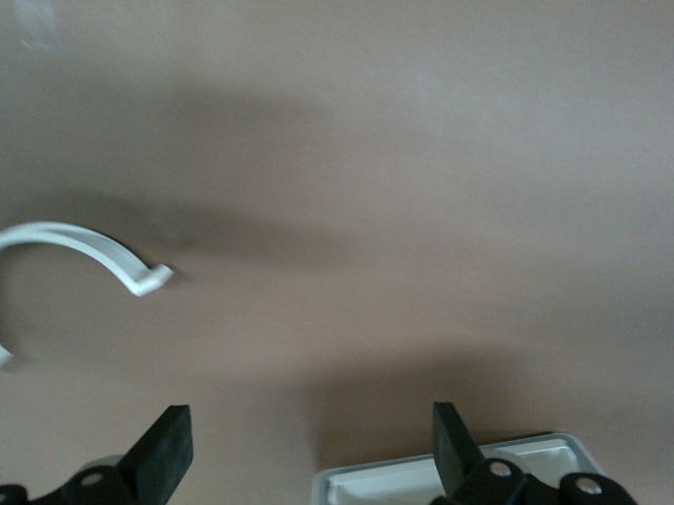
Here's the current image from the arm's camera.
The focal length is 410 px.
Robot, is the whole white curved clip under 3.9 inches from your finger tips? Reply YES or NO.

NO.

